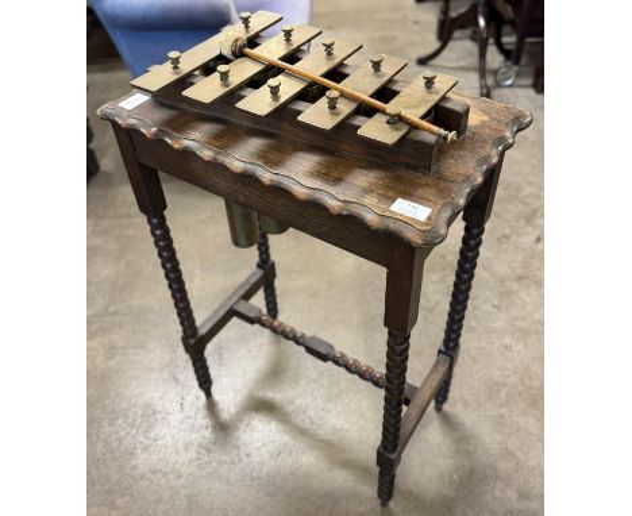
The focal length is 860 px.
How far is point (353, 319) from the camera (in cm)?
209.0
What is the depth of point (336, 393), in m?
1.918
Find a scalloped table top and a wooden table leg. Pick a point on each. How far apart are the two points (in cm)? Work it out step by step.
Scalloped table top: at (338, 169), depth: about 126.2 cm
Wooden table leg: at (166, 250), depth: about 159.2 cm
Gap in the image plane: about 32.9 cm
Depth gap = 159.2 - 126.2 = 33.0 cm
Total distance = sqrt(gap in the image plane^2 + depth gap^2) = sqrt(32.9^2 + 33.0^2) = 46.6 cm
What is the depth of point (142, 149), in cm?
142.8
